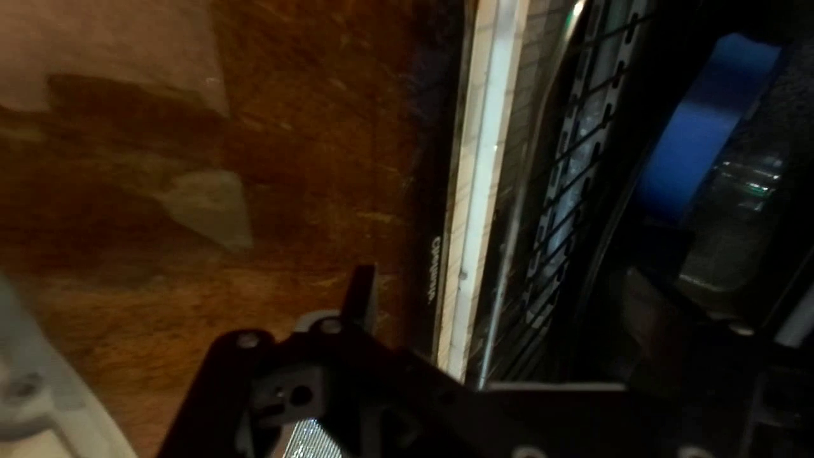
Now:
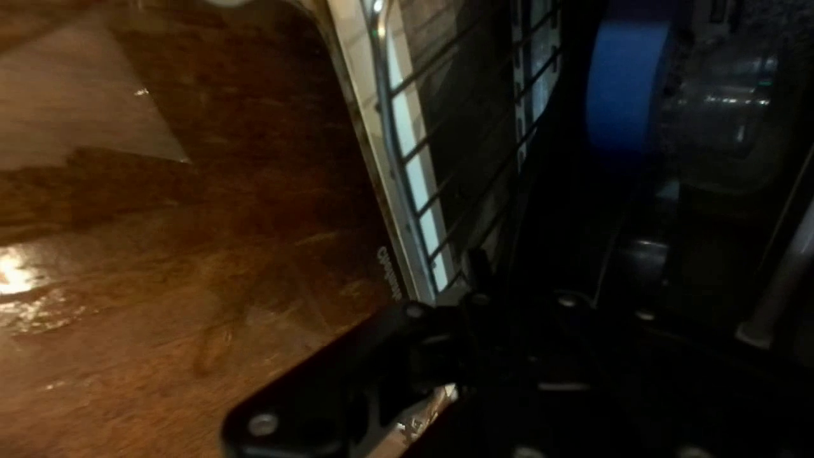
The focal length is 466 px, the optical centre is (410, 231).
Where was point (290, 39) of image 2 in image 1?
[416, 22]
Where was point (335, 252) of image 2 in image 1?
[383, 238]
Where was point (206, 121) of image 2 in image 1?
[337, 64]
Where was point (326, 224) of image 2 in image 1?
[386, 207]
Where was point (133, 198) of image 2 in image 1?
[261, 108]
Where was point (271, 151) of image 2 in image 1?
[371, 116]
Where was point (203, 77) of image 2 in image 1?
[349, 24]
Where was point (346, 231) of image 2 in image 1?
[398, 221]
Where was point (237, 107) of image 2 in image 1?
[362, 62]
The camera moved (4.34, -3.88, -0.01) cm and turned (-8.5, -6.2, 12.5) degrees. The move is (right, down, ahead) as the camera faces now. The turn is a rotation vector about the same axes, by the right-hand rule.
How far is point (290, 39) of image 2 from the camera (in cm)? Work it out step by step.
In image 1: (416, 22)
Lens distortion: small
With the camera's turn undone = (416, 22) rotated by (8.5, 6.2, -12.5) degrees = (412, -69)
Shift in x = 412 - 290 = 122 px
Pixels from centre = 412 - 410 = 2 px
Depth = (focal length × move right - pixels from centre × move ahead) / shift = (466 × 4.34 - 2 × (-0.01)) / 122 = (2022.44 - (-0.02)) / 122 = 2022.46 / 122 = 16.6 cm
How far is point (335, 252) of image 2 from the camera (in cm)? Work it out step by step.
In image 1: (383, 238)
Lens distortion: small
With the camera's turn undone = (383, 238) rotated by (8.5, 6.2, -12.5) degrees = (428, 169)
Shift in x = 428 - 335 = 93 px
Pixels from centre = 428 - 410 = 18 px
Depth = (focal length × move right - pixels from centre × move ahead) / shift = (466 × 4.34 - 18 × (-0.01)) / 93 = (2022.44 - (-0.18)) / 93 = 2022.62 / 93 = 21.7 cm
